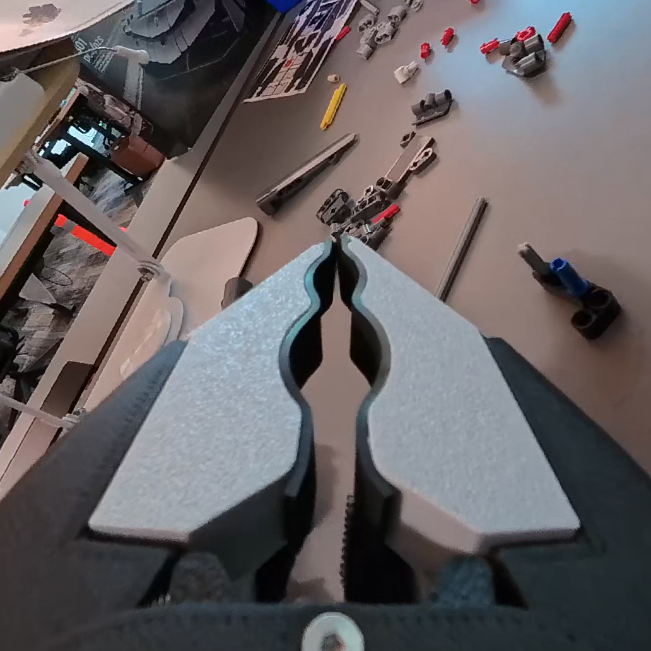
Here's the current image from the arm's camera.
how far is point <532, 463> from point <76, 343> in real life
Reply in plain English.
Estimated: 0.593 metres.

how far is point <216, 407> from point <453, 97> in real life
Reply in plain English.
Estimated: 0.259 metres.

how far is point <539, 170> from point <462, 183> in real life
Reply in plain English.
Estimated: 0.040 metres.

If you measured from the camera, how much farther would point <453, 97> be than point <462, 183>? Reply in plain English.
Point <453, 97> is 0.038 metres farther back.

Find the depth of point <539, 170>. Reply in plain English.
Point <539, 170> sits about 0.209 metres away.

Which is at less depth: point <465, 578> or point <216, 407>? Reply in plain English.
Point <465, 578> is closer to the camera.

